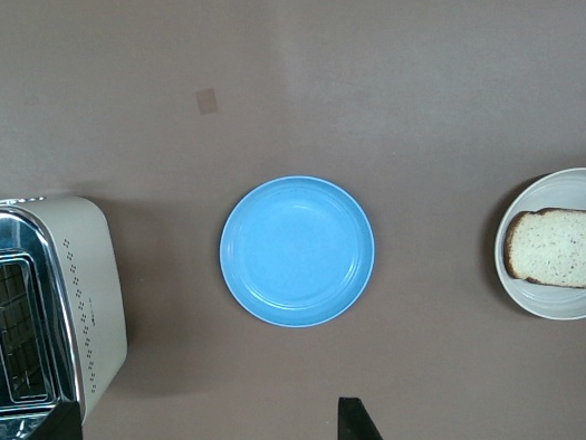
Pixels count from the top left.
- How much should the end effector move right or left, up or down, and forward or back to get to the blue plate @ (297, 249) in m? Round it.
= 0.09 to the right, 0.02 up, 0.41 forward
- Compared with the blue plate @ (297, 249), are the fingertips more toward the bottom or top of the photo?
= bottom
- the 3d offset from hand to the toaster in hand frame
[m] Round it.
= 0.18 to the left, 0.03 up, 0.24 forward
